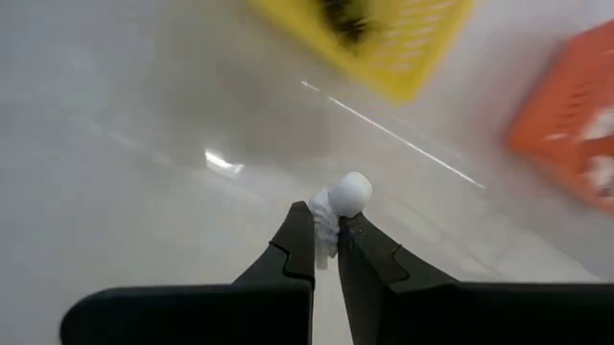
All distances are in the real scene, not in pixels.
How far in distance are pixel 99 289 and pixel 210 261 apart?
0.07 meters

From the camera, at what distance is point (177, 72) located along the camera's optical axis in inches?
6.86

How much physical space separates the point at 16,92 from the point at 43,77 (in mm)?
16

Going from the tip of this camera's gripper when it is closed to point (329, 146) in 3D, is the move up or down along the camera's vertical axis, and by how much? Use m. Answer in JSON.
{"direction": "up", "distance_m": 0.035}

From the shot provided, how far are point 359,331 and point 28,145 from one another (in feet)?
0.64

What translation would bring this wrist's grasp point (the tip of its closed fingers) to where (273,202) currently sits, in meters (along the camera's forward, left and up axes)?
(0.095, 0.030, -0.002)

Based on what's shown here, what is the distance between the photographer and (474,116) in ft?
0.72

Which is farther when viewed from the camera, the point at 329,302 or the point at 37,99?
the point at 329,302

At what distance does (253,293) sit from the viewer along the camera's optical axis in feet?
0.11

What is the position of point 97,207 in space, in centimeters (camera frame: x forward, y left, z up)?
(18.3, 12.2, -2.1)

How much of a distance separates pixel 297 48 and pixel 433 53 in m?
0.08

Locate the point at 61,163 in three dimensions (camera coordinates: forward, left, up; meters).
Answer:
(0.174, 0.136, 0.005)

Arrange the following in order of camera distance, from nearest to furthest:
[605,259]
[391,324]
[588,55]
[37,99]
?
[391,324] < [37,99] < [588,55] < [605,259]

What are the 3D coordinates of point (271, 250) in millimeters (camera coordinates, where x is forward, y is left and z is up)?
(72, 8, -18)

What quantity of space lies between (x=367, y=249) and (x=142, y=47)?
16.4 centimetres

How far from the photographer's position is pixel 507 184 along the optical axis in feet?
0.78

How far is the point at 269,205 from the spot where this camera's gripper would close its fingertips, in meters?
0.10

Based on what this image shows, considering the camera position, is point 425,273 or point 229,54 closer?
point 425,273

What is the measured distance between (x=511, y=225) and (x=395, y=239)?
10.3 cm

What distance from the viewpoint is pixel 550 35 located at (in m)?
0.21

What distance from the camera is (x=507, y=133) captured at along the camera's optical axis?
0.739 ft

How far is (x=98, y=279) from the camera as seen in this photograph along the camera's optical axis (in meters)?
0.19

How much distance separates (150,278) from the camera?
0.20 m

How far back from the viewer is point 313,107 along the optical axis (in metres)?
0.19

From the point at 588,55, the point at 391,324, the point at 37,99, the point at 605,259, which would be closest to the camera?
the point at 391,324

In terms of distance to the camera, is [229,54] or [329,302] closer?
[229,54]

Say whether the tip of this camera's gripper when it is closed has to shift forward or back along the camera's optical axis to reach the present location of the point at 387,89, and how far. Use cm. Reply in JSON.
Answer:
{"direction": "forward", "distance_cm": 3.1}
